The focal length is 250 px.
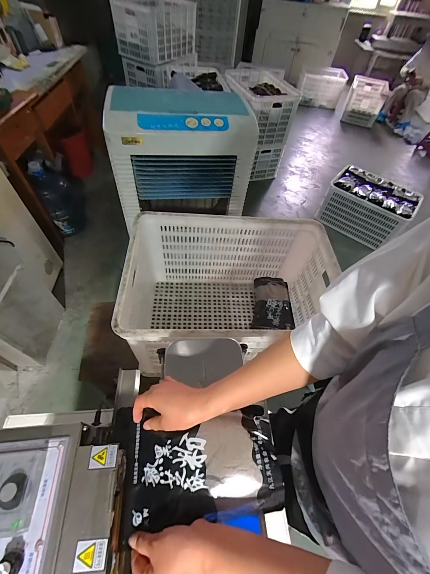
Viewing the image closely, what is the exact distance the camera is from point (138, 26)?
175.2 cm

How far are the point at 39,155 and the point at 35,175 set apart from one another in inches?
7.92

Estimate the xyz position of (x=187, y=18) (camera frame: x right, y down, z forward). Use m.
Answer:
(-0.202, -1.975, 1.849)

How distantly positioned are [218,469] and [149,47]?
99.86 inches

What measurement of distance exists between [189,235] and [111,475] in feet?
2.295

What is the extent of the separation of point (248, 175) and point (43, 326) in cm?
127.5

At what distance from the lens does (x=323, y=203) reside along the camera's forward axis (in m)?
2.051

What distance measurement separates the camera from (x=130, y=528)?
350 millimetres

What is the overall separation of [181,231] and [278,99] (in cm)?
176.4

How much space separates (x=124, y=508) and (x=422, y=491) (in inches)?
14.82

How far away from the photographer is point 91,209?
1804 mm

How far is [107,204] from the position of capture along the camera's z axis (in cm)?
195.4

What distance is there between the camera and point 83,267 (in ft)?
5.538

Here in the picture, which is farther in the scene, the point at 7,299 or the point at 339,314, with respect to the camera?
the point at 7,299

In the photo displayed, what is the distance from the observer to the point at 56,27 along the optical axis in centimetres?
152.4

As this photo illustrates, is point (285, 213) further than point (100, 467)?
Yes

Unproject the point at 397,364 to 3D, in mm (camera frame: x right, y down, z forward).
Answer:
(163, 69, 225)

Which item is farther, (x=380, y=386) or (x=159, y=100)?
(x=159, y=100)

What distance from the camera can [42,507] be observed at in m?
0.293

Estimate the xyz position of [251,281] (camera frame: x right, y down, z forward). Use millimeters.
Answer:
(164, -23, 1121)

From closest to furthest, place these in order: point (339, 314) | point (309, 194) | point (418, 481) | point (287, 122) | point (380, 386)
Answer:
point (418, 481) < point (380, 386) < point (339, 314) < point (287, 122) < point (309, 194)

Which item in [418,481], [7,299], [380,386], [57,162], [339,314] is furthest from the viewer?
[57,162]

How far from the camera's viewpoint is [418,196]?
1982 millimetres
